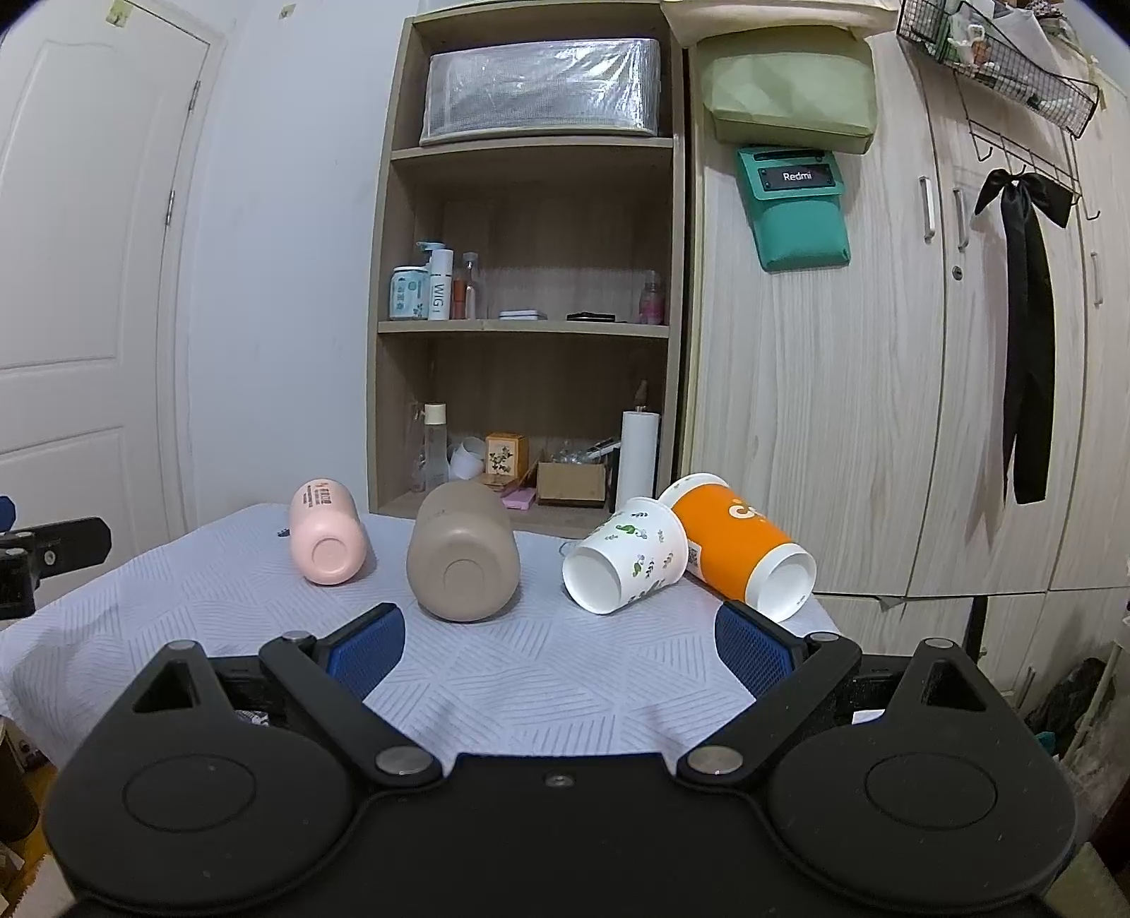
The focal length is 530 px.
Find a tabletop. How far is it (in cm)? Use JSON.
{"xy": [212, 601], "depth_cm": 32.5}
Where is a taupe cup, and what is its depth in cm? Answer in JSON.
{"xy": [463, 562], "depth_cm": 32.4}
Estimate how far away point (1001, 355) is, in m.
0.583
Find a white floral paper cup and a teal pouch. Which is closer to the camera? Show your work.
White floral paper cup: pixel (626, 558), depth: about 35.6 cm
Teal pouch: pixel (795, 212), depth: about 57.2 cm
Depths: 35.6 < 57.2
Answer: white floral paper cup
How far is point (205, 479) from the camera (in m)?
1.335
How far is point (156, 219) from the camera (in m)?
1.010
